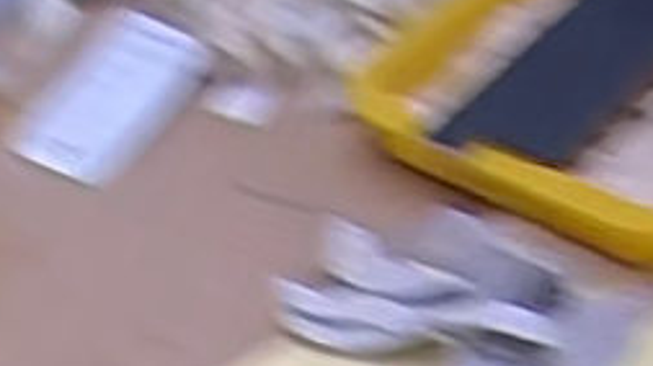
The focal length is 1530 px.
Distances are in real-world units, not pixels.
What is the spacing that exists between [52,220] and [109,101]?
8.4cm

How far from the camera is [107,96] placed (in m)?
0.787

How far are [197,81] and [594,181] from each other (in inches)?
8.82

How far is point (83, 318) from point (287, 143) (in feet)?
0.498

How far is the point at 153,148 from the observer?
2.534 ft

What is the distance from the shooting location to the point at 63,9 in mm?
837

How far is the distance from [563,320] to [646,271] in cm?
6.0

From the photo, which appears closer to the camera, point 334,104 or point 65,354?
point 65,354

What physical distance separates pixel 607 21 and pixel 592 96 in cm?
7.2

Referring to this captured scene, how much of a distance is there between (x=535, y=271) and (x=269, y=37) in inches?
8.80

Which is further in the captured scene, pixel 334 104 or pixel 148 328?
pixel 334 104

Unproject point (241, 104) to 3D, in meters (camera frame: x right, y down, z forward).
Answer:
(-0.043, -0.040, 0.797)

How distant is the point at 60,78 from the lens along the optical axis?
0.802 metres

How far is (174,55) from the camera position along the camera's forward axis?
0.802 m

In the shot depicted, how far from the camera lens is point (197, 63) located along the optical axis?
31.54 inches

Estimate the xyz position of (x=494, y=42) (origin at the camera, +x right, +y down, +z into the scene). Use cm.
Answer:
(8.8, -7.4, 80.5)

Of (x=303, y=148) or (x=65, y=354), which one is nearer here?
(x=65, y=354)

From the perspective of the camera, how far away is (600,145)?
0.717 m

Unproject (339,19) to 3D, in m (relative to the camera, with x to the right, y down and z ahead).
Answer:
(0.007, -0.088, 0.829)

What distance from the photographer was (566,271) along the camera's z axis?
66.5 cm

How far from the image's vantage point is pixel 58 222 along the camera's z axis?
2.387 feet
